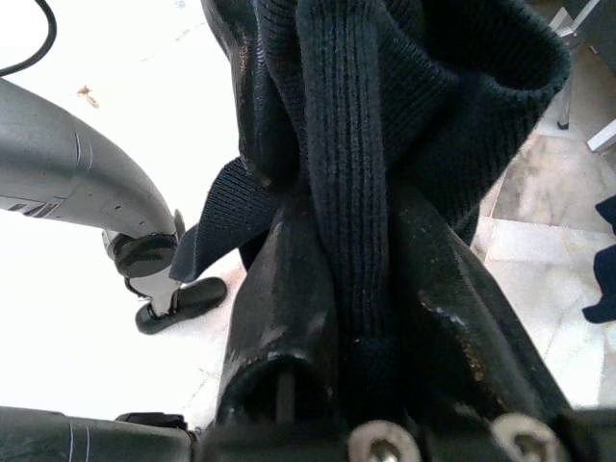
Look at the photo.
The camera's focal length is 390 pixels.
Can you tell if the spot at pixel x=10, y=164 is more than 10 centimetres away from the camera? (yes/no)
Yes.
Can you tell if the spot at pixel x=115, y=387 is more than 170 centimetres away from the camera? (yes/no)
No.
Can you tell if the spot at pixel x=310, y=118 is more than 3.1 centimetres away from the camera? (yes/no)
Yes.
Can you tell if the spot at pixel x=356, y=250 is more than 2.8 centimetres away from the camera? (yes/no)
Yes.
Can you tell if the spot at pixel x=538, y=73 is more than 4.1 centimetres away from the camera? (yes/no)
Yes.
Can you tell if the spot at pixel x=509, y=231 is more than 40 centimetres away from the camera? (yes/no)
Yes.
